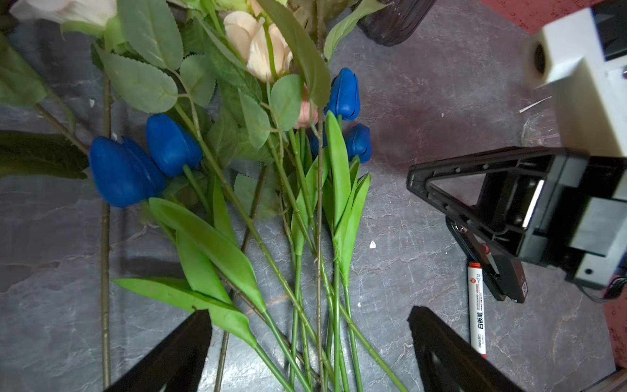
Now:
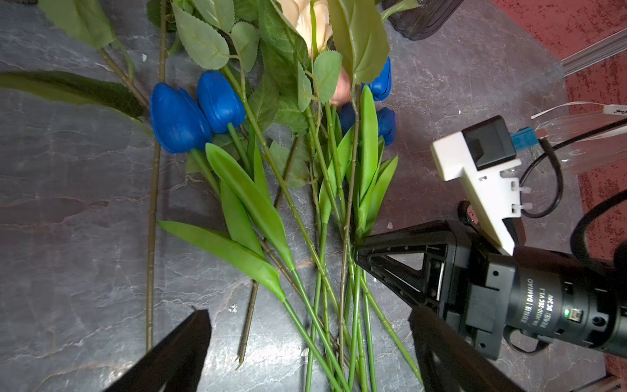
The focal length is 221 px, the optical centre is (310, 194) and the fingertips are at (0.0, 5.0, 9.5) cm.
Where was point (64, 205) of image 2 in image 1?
[9, 273]
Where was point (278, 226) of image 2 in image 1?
[244, 268]
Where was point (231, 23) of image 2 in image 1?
[180, 59]
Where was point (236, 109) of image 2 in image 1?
[187, 152]
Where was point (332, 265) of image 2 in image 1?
[311, 296]
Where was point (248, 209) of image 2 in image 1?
[207, 256]
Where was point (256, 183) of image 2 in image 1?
[216, 227]
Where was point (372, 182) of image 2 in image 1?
[346, 207]
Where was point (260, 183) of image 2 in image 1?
[221, 225]
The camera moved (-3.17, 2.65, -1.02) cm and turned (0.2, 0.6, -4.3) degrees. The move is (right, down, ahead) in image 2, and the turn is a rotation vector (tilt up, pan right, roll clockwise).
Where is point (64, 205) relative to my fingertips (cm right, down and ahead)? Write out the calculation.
Match in image 1: (9, 273)
Lens distortion: small
With the camera's turn undone = (9, 273) rotated by (-0.2, -0.6, 4.3) degrees = (-3, 252)
Shift in x = -3 - 64 = -67 px
Pixels from centre = -3 - 310 = -313 px
Depth = (focal length · move right - pixels from centre · move ahead) / shift = (221 · (-3.17) - (-313) · (-1.02)) / (-67) = (-700.57 - 319.26) / (-67) = -1019.83 / (-67) = 15.2 cm
Right of the camera ≈ -17.1 cm
Down from the camera ≈ 0.7 cm
Offset = (right, down, depth) - fingertips = (-17.1, 0.7, 15.2) - (0.0, 5.0, 9.5) = (-17.1, -4.3, 5.7) cm
Would closing now pinch that exact spot? no
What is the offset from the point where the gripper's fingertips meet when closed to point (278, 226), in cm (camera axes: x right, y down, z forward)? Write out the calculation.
Match in image 1: (244, 268)
Lens distortion: small
With the camera's turn undone = (244, 268) rotated by (-0.2, -0.6, 4.3) degrees = (236, 264)
Shift in x = 236 - 278 = -42 px
Pixels from centre = 236 - 310 = -74 px
Depth = (focal length · move right - pixels from centre · move ahead) / shift = (221 · (-3.17) - (-74) · (-1.02)) / (-42) = (-700.57 - 75.48) / (-42) = -776.05 / (-42) = 18.5 cm
Right of the camera ≈ -2.7 cm
Down from the camera ≈ 2.5 cm
Offset = (right, down, depth) - fingertips = (-2.7, 2.5, 18.5) - (0.0, 5.0, 9.5) = (-2.7, -2.5, 9.0) cm
Would closing now pinch that exact spot? no
